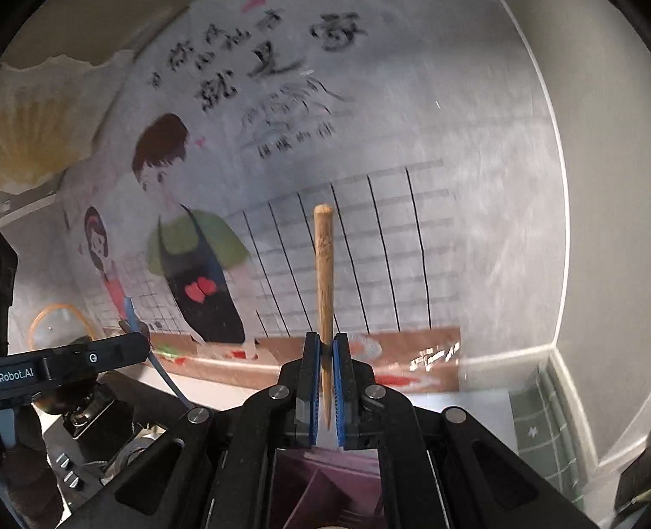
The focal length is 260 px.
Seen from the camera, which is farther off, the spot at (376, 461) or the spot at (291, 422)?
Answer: spot at (376, 461)
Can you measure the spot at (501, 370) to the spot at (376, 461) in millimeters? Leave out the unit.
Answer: 226
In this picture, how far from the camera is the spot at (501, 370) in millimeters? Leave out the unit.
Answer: 276
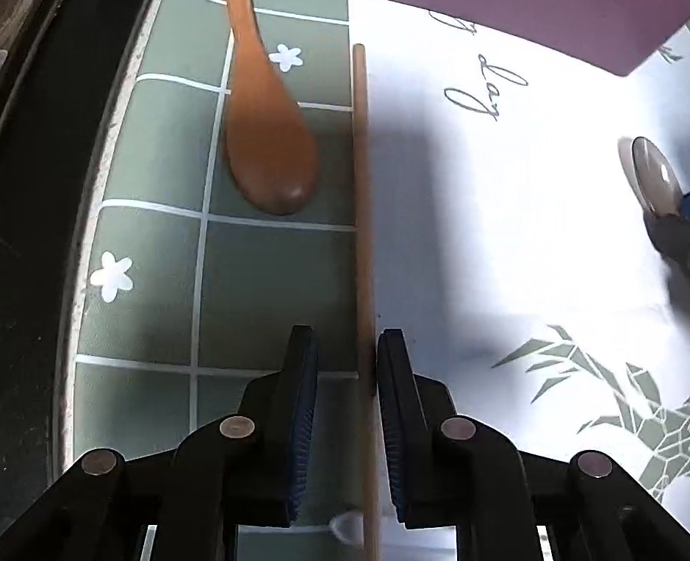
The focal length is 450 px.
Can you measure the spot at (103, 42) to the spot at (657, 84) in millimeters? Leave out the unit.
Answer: 302
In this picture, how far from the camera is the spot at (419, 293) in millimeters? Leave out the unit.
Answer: 144
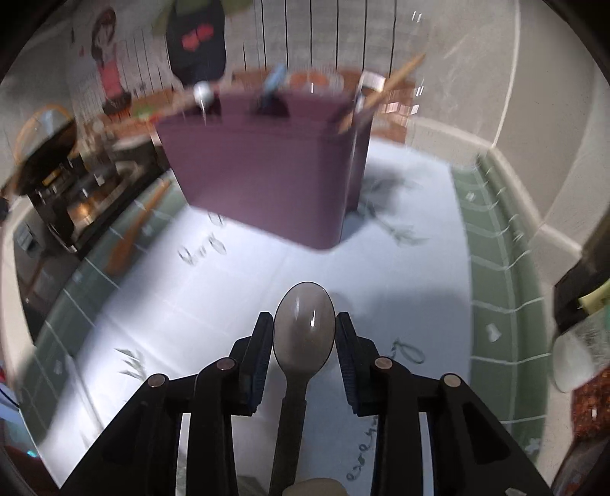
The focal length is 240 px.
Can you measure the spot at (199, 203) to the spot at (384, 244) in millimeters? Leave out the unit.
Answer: 187
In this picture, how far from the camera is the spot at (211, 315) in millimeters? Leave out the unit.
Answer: 158
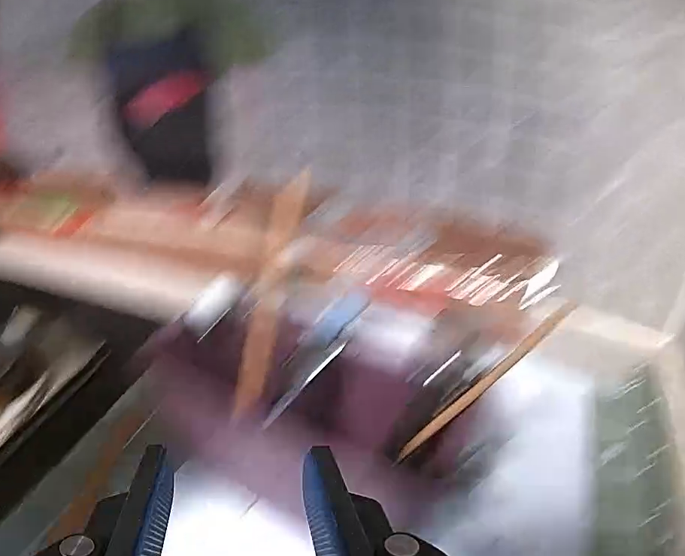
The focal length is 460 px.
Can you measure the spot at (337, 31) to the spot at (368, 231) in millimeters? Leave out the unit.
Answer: 186
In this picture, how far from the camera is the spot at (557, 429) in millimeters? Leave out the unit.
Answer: 352
